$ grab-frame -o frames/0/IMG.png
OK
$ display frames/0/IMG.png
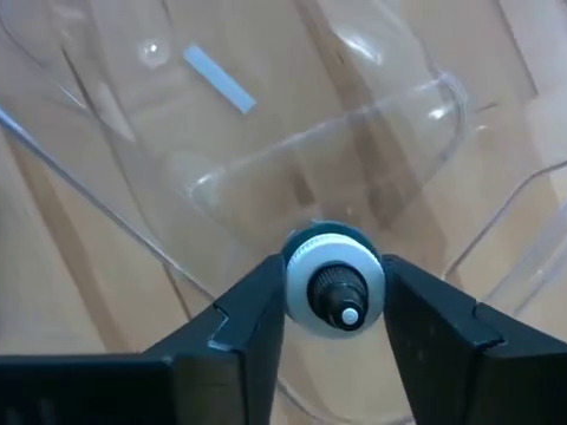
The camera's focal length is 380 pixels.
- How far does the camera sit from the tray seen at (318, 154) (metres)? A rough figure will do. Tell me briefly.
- About 0.21 meters.
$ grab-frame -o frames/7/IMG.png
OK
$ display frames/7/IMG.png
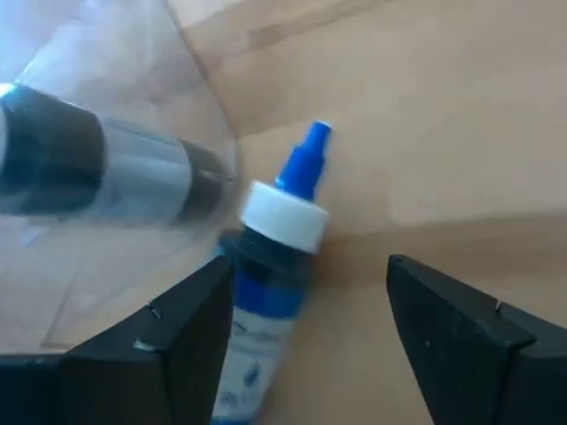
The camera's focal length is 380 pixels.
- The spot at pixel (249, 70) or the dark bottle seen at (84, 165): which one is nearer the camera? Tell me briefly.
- Going with the dark bottle seen at (84, 165).
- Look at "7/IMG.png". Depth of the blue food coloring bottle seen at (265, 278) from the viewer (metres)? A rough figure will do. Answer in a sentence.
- I'd say 0.12 meters.
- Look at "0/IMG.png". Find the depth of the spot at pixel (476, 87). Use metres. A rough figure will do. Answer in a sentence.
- It's roughly 0.21 meters from the lens.
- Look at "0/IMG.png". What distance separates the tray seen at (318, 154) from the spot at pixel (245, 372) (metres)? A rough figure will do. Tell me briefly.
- Around 0.16 meters, point to point.
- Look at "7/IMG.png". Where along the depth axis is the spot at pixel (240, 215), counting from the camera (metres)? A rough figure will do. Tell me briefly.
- 0.16 meters from the camera.
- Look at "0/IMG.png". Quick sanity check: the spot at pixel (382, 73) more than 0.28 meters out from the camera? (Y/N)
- N
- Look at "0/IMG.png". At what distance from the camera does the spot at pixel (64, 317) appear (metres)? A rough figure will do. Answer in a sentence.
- The camera is 0.20 meters from the spot at pixel (64, 317).
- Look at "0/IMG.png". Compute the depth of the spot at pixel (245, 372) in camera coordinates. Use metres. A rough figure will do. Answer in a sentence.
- The camera is 0.06 meters from the spot at pixel (245, 372).
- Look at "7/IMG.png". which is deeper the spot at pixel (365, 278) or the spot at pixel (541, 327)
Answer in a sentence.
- It would be the spot at pixel (365, 278).
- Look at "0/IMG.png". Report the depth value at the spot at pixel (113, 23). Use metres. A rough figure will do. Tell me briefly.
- Maybe 0.20 meters.
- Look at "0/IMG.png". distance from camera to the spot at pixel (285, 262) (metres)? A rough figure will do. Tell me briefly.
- 0.10 meters or so.
